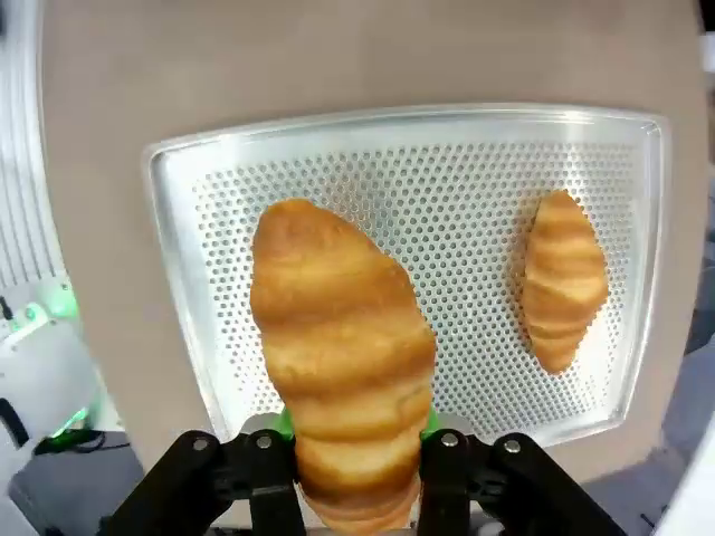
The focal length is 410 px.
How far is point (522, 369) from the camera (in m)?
0.332
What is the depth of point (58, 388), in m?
0.391
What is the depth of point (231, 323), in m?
0.309
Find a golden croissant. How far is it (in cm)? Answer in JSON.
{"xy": [346, 335], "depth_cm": 10.2}
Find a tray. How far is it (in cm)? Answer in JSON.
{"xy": [442, 183], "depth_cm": 27.8}
